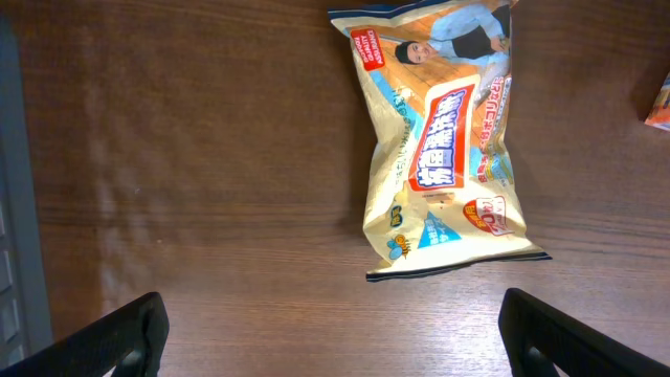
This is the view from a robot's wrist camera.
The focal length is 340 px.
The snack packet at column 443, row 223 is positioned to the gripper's right.
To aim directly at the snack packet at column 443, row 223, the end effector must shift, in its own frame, down.
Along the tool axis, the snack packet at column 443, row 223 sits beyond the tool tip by 15 centimeters.
